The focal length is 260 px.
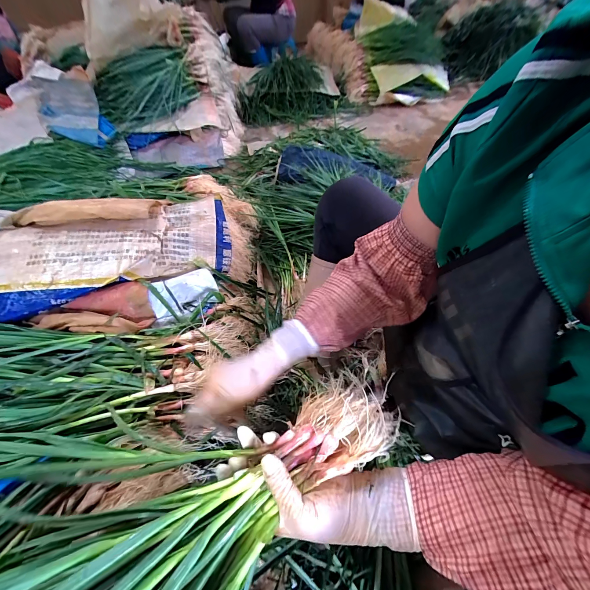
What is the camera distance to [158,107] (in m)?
1.325

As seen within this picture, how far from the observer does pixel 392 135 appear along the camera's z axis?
171.3 centimetres

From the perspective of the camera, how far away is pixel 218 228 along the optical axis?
66.9 centimetres

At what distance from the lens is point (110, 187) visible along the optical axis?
32.30 inches

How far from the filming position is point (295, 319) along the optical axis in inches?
14.95

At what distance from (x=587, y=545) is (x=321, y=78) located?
2.858m

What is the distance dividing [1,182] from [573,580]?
1707mm

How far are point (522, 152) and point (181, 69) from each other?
1.608 meters

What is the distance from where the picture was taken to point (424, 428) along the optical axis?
1.463 ft

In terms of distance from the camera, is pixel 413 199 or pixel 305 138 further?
pixel 305 138

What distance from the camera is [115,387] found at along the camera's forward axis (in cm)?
39.7

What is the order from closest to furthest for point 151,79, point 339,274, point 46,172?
point 339,274
point 46,172
point 151,79

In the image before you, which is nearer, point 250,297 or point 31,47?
point 250,297

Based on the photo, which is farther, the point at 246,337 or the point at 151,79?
the point at 151,79

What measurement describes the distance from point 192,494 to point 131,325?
360 mm

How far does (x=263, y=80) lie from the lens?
2077mm

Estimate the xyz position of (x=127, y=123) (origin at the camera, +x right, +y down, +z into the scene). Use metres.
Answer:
(-0.807, -0.824, 1.270)

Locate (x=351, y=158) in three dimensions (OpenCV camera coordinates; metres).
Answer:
(0.253, -0.604, 1.172)

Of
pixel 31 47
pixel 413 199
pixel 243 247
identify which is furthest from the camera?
pixel 31 47

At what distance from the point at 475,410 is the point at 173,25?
1.724 m

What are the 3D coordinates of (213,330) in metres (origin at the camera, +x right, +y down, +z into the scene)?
(-0.156, 0.069, 0.509)

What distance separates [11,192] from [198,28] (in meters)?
1.095

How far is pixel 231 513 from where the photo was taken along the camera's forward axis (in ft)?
0.816
